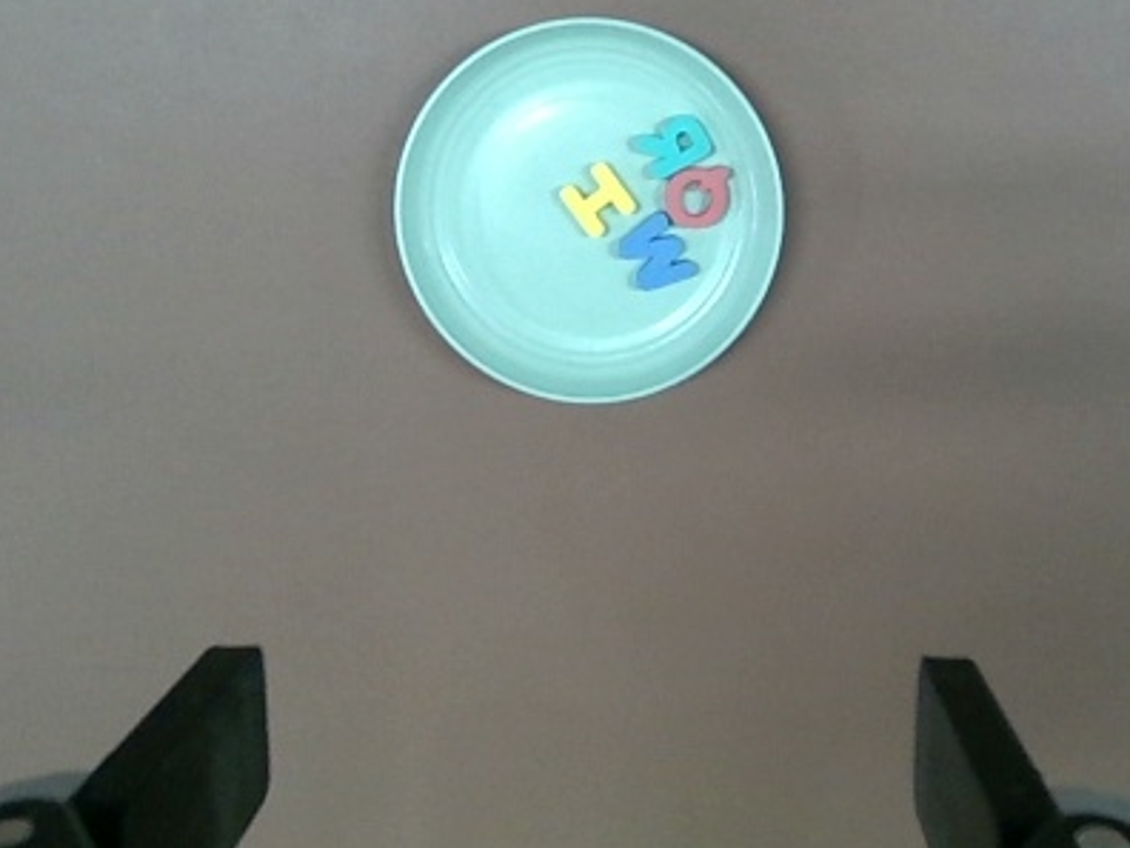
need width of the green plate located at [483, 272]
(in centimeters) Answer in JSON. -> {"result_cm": 20.1}
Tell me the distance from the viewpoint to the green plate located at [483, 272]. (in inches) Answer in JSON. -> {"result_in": 23.4}
